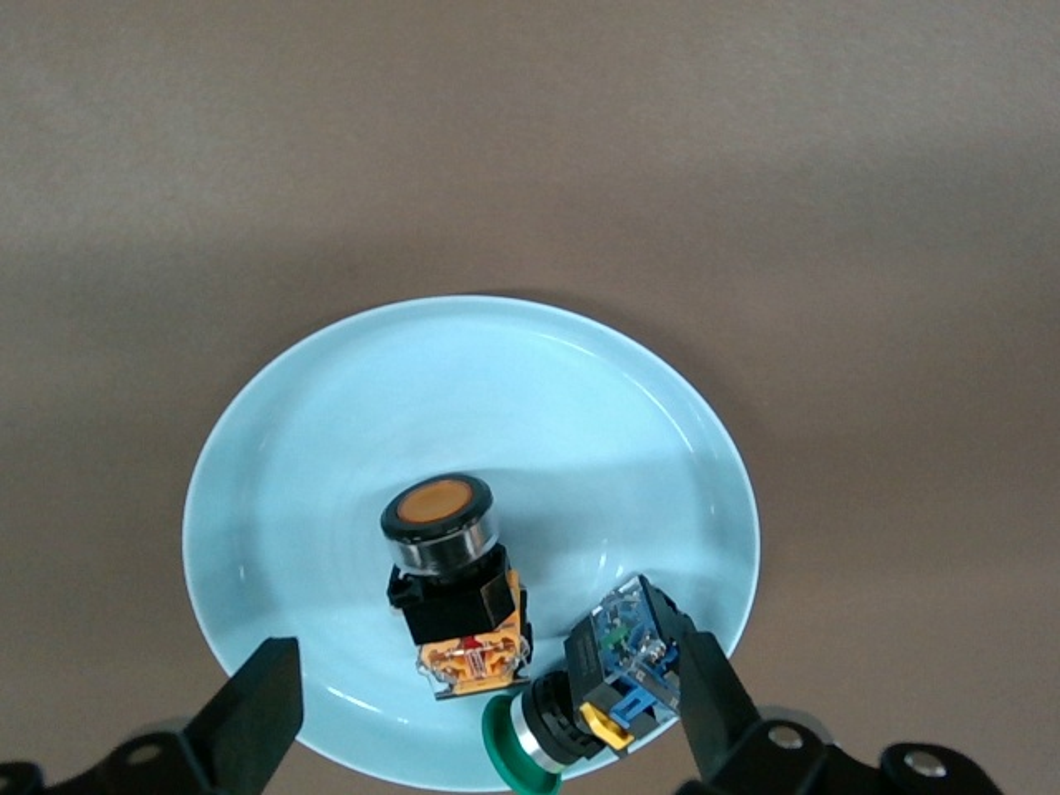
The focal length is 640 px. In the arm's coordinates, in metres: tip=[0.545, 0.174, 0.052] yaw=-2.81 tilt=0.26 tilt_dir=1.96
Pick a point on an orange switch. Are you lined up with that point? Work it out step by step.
Orange switch: at (449, 580)
Spot straight below the gripper: (500, 560)
Offset right in the image ≈ -0.015 m
Offset up in the image ≈ -0.001 m
Image right, in the arm's axes = (cos(yaw), sin(yaw)) = (cos(-2.81), sin(-2.81)) = (-0.946, -0.326)
Image up, in the arm's axes = (-sin(yaw), cos(yaw)) = (0.326, -0.946)
Move = offset right × image right + offset up × image up = -0.015 × (-0.946, -0.326) + (-0.001) × (0.326, -0.946) = (0.014, 0.006) m
Target = tip + move = (0.545, 0.174) + (0.014, 0.006) = (0.559, 0.180) m
Distance to move = √(0.014² + 0.006²) = 0.015 m
Lined up (within 0.02 m)? 0.015 < 0.02, so yes
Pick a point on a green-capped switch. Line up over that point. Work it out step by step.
Green-capped switch: at (590, 696)
Spot straight below the gripper: (500, 560)
Offset right in the image ≈ 0.028 m
Offset up in the image ≈ -0.044 m
Image right, in the arm's axes = (cos(yaw), sin(yaw)) = (cos(-2.81), sin(-2.81)) = (-0.946, -0.326)
Image up, in the arm's axes = (-sin(yaw), cos(yaw)) = (0.326, -0.946)
Move = offset right × image right + offset up × image up = 0.028 × (-0.946, -0.326) + (-0.044) × (0.326, -0.946) = (-0.041, 0.032) m
Target = tip + move = (0.545, 0.174) + (-0.041, 0.032) = (0.504, 0.206) m
Distance to move = √((-0.041)² + 0.032²) = 0.052 m
Lined up before moving (within 0.02 m)? 0.052 ≥ 0.02, so no
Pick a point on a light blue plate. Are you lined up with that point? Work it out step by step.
Light blue plate: at (330, 431)
Spot straight below the gripper: (500, 560)
Offset right in the image ≈ -0.054 m
Offset up in the image ≈ 0.037 m
Image right, in the arm's axes = (cos(yaw), sin(yaw)) = (cos(-2.81), sin(-2.81)) = (-0.946, -0.326)
Image up, in the arm's axes = (-sin(yaw), cos(yaw)) = (0.326, -0.946)
Move = offset right × image right + offset up × image up = -0.054 × (-0.946, -0.326) + 0.037 × (0.326, -0.946) = (0.063, -0.017) m
Target = tip + move = (0.545, 0.174) + (0.063, -0.017) = (0.608, 0.157) m
Distance to move = √(0.063² + (-0.017)²) = 0.065 m
Lined up (within 0.02 m)? 0.065 ≥ 0.02, so no
